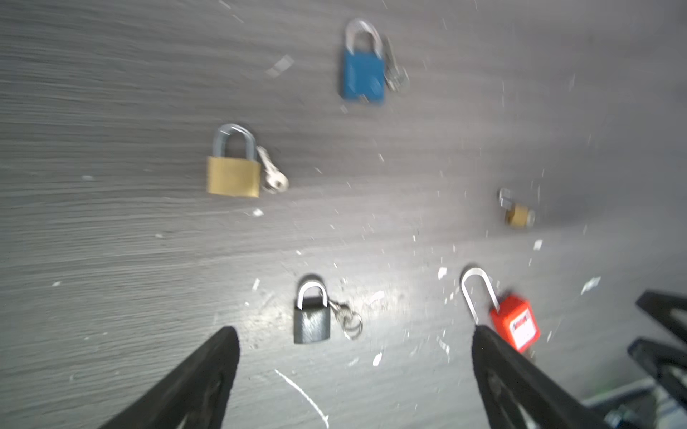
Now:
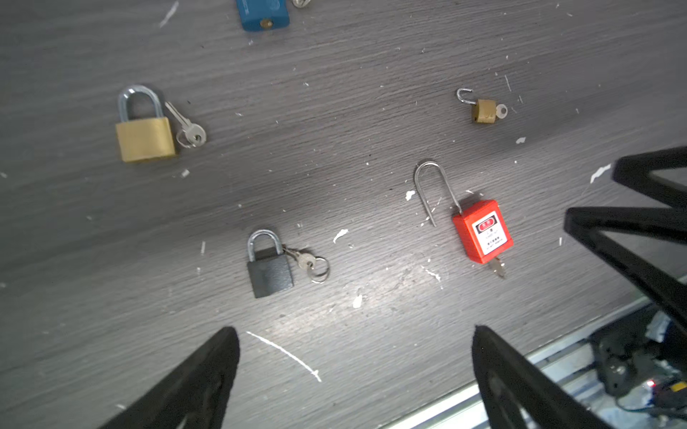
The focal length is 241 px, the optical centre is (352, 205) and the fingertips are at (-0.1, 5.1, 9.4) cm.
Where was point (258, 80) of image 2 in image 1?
[342, 144]
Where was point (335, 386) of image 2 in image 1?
out of view
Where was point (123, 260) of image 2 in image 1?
[180, 282]
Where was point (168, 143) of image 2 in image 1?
[253, 185]
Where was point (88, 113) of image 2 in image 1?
[184, 137]
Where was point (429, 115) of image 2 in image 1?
[473, 207]
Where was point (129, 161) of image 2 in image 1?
[213, 193]
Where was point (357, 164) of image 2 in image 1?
[406, 236]
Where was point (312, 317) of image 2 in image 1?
[335, 367]
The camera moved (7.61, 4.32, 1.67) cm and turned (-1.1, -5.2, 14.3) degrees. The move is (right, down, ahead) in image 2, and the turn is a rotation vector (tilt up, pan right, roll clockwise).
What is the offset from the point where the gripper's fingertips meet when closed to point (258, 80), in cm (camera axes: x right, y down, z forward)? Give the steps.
In image 1: (342, 144)
Lens distortion: small
Corrected for the turn = (342, 144) rotated by (1.1, 5.2, -14.3) degrees = (348, 141)
Disparity in x = 348 - 258 = 90 px
Pixels from centre = 348 - 352 = -4 px
Depth = (focal length * move right - pixels from centre * move ahead) / disparity = (241 * 7.61 - (-4) * 1.67) / 90 = (1834.01 - (-6.68)) / 90 = 1840.69 / 90 = 20.5 cm
Right of the camera ≈ -8.0 cm
Down from the camera ≈ -9.9 cm
Offset = (right, down, depth) - fingertips = (-8.0, -9.9, 20.5) - (-0.1, 5.1, 9.4) = (-7.9, -15.0, 11.1) cm
If I closed now, would that point be between the fingertips? no
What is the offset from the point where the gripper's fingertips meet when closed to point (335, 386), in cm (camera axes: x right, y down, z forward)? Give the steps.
In image 1: out of view, so can't triangulate
Depth ≈ 22.0 cm
Right of the camera ≈ -1.6 cm
Down from the camera ≈ 15.6 cm
Offset = (right, down, depth) - fingertips = (-1.6, 15.6, 22.0) - (-0.1, 5.1, 9.4) = (-1.5, 10.5, 12.6) cm
If I closed now, would that point be between the fingertips? no
